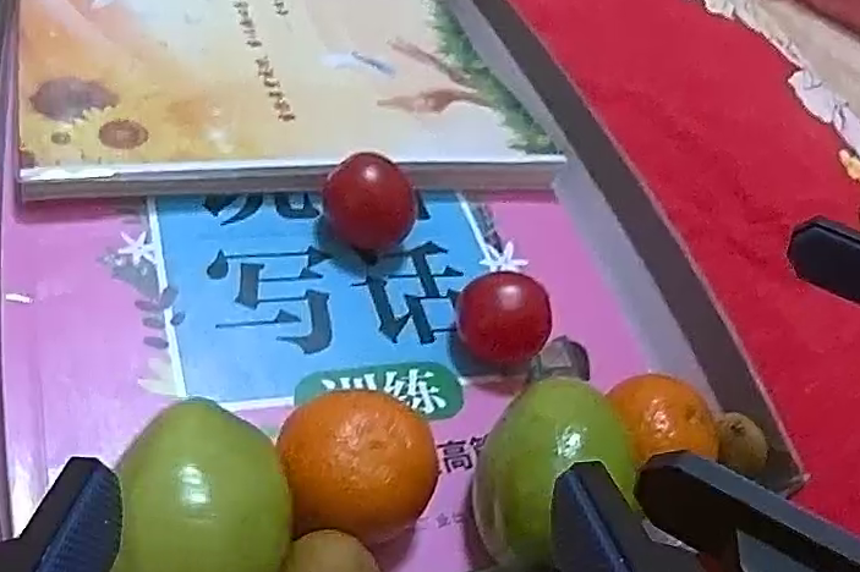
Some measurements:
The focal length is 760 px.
To be placed on the orange located at [361, 461], does the red fruit located at [368, 196] have to go down or up in the frame?
Answer:
down
Does the red fruit located at [368, 196] measure under 2 centimeters across? Reply YES or NO.
Answer:
NO
